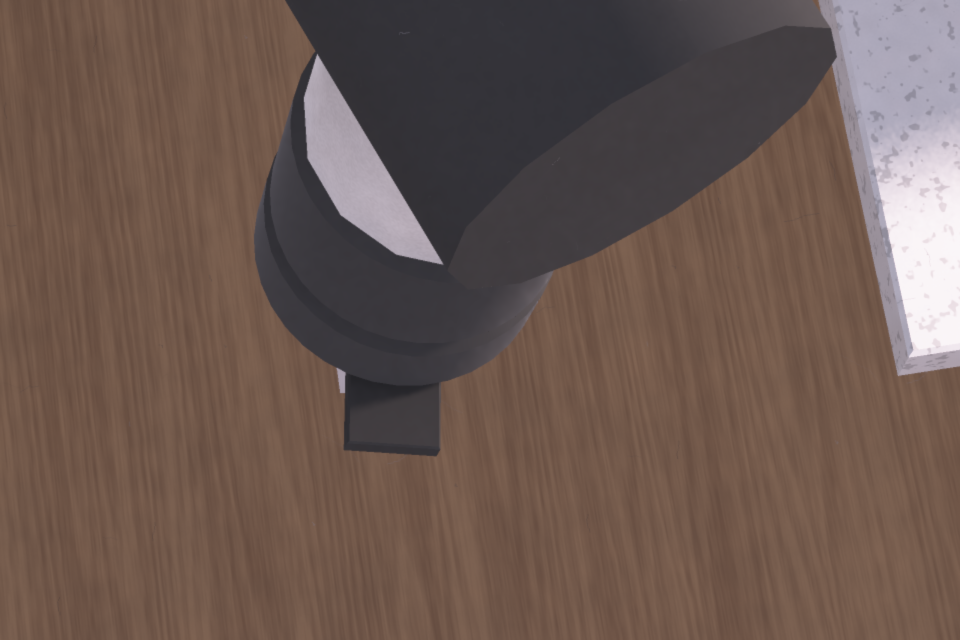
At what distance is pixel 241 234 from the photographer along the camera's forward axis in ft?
5.86

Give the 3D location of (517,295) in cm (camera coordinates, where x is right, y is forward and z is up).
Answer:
(0.8, 54.0, 0.5)

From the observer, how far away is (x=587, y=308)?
1767mm

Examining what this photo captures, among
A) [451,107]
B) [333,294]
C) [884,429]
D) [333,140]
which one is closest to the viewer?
[451,107]

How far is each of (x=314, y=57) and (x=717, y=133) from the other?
10.8 cm

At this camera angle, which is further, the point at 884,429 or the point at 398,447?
the point at 884,429

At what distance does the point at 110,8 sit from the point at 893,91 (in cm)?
101.6

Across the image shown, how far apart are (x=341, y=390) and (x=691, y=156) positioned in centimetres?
19.1

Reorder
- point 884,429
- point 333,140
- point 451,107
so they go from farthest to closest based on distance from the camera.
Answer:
point 884,429
point 333,140
point 451,107

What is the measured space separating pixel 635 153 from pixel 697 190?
1.87 inches

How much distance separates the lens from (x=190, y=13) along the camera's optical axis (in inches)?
72.28

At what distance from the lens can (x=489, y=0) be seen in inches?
16.63

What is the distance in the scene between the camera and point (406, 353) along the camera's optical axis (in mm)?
556

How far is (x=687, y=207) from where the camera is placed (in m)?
1.79

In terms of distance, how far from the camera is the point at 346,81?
0.45m

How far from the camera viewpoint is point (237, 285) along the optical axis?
5.825ft

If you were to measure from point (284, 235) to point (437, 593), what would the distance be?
1183 mm

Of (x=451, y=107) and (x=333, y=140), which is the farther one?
(x=333, y=140)

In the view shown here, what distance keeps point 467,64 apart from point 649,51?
3.2 centimetres

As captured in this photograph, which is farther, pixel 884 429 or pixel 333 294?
pixel 884 429

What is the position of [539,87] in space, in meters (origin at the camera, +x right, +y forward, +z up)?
(0.010, 0.418, 0.040)

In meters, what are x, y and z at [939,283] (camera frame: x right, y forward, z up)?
(0.171, 0.911, 0.014)

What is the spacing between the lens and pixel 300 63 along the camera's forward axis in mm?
1823
